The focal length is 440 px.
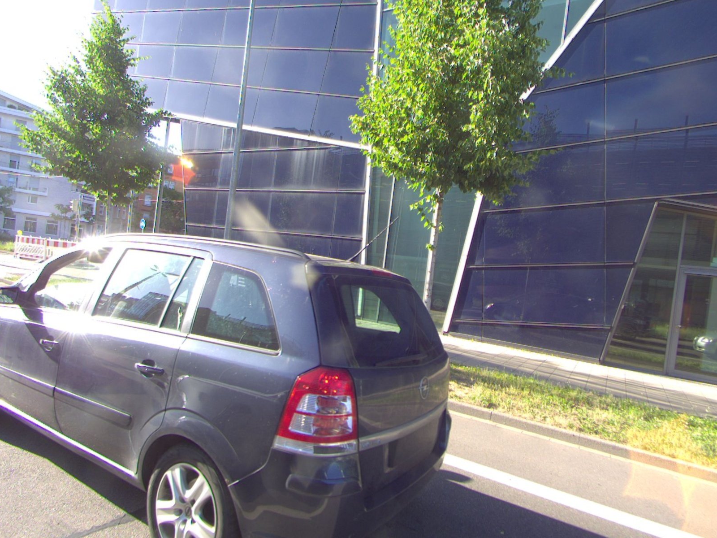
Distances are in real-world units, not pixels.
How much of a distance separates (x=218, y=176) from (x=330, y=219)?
5.37 m

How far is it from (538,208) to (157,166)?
10493 millimetres

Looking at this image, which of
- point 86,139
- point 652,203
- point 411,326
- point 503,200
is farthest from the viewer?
point 86,139

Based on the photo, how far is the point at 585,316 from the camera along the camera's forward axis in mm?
10015

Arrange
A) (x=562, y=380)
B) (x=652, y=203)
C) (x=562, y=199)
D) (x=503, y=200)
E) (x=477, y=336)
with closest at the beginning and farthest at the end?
(x=503, y=200) → (x=562, y=380) → (x=652, y=203) → (x=562, y=199) → (x=477, y=336)

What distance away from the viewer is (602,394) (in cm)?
700

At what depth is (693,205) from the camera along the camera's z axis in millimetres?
9148

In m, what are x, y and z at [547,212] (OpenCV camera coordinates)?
(4.51, -1.29, 10.60)

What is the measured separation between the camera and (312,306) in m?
1.99

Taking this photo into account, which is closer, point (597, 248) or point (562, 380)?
point (562, 380)

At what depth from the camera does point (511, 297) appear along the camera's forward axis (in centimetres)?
1085

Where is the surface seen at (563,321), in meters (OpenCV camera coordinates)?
(4.75, 1.18, 10.24)

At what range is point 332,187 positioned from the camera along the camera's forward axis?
13.9m

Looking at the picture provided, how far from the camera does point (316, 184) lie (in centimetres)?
1420

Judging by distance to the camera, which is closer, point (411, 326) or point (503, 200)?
point (411, 326)

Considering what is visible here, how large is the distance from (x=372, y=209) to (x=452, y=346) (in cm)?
1049

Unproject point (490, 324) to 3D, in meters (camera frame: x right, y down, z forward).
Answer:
(3.30, 1.34, 11.07)

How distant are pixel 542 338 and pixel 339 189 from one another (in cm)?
704

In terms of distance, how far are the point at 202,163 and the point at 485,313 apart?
39.1ft

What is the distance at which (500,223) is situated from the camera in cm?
1114

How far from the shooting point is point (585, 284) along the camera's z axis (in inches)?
396

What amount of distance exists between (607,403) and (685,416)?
1031 mm

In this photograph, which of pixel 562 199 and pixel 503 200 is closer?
pixel 503 200
